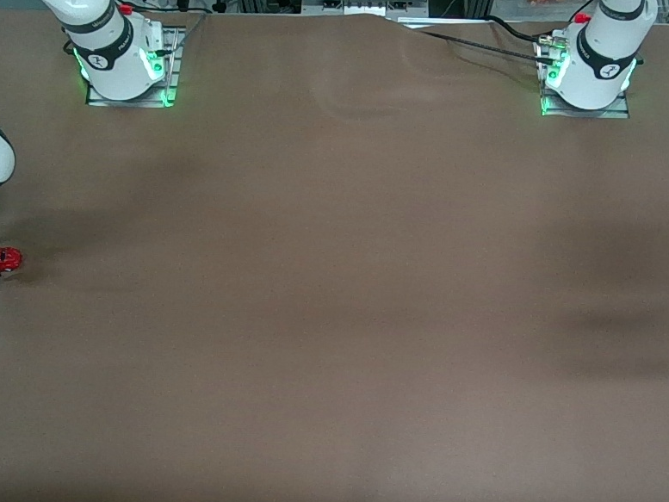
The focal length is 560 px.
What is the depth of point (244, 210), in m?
1.172
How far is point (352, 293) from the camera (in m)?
1.110
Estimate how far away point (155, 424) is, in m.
1.028
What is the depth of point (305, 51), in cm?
128.2
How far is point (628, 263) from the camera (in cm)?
113.1
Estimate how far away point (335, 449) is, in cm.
101.4
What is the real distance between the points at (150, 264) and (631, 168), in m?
1.025
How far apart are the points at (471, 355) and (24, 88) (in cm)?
114.6
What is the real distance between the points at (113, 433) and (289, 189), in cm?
58.7
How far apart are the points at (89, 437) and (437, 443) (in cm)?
63.1
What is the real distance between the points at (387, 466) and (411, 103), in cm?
77.3
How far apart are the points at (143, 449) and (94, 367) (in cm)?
18.6
